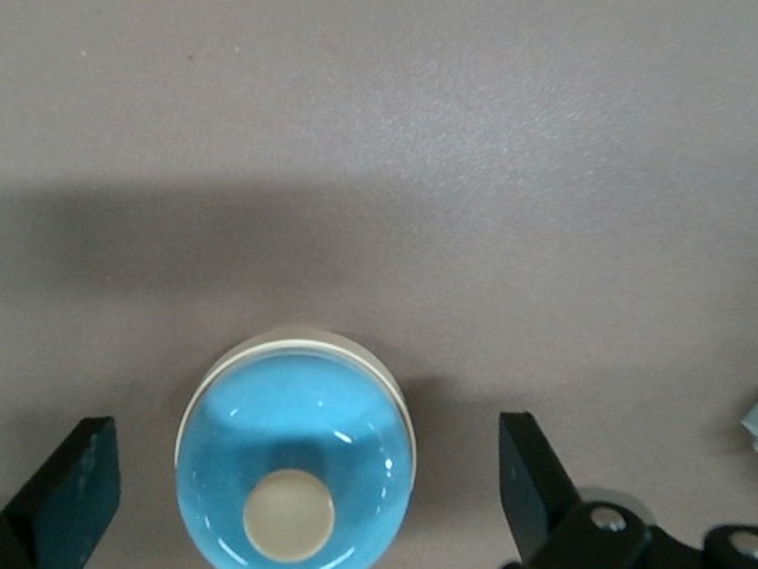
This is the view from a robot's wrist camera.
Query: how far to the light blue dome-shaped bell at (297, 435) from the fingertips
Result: It measures 0.7 inches.
